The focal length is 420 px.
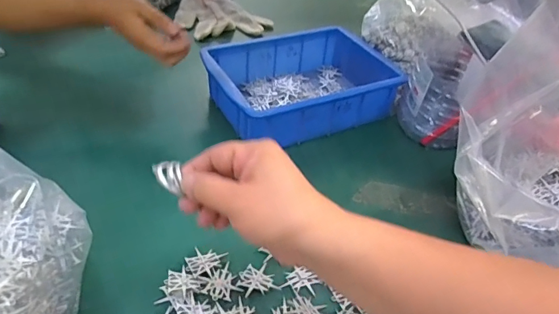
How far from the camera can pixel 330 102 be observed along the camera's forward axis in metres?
0.536

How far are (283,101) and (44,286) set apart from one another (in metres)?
0.398

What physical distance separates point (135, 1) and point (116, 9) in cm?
2.6

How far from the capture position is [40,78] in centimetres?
61.5

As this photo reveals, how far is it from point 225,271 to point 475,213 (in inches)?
10.46

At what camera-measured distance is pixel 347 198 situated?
1.605ft

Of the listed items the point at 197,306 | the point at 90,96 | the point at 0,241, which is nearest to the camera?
the point at 0,241

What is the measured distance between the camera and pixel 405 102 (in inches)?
22.83

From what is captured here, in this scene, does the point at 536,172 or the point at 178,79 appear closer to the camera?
the point at 536,172

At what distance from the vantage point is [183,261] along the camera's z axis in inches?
16.01

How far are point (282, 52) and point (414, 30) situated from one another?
201mm

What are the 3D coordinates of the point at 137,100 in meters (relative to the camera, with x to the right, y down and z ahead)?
(-0.204, -0.081, 0.607)

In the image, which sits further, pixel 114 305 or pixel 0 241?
pixel 114 305

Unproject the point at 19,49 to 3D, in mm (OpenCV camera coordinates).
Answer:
(-410, -170, 668)

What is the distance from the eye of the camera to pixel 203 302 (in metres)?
0.372

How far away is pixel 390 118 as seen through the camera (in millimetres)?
605

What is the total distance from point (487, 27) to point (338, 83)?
21.5cm

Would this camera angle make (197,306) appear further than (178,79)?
No

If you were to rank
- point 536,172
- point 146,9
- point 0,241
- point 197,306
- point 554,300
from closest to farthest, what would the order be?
point 554,300 → point 0,241 → point 197,306 → point 536,172 → point 146,9

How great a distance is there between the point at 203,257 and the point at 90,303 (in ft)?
0.342

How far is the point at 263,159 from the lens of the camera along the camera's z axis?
0.919 ft

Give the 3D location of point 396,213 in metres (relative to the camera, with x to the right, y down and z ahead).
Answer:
(0.132, 0.064, 0.481)

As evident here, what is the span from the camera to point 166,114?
584 mm
